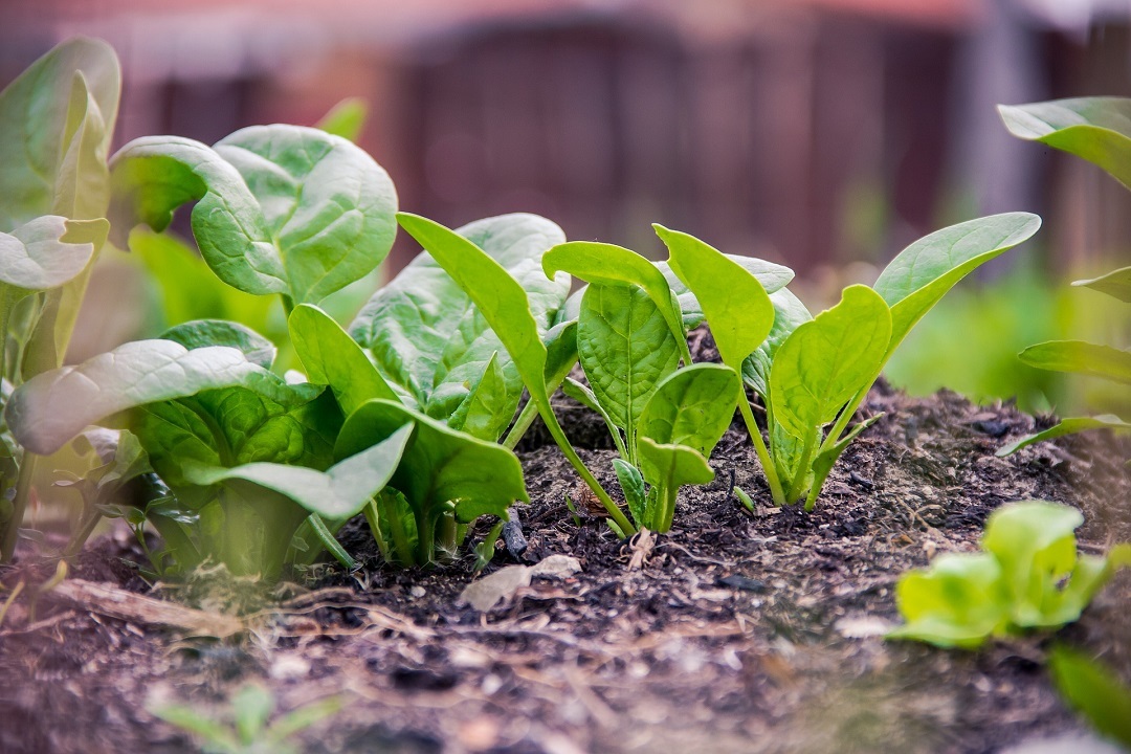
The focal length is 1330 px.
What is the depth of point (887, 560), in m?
0.415
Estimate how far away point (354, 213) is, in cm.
47.4
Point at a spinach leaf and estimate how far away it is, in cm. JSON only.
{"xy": [508, 328], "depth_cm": 41.7}
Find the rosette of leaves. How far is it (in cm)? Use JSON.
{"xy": [825, 341], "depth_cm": 41.3}
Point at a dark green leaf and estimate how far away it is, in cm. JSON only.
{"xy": [449, 316], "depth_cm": 48.4}
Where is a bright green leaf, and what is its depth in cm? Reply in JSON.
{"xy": [322, 485], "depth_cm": 37.0}
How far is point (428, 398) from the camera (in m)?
0.456
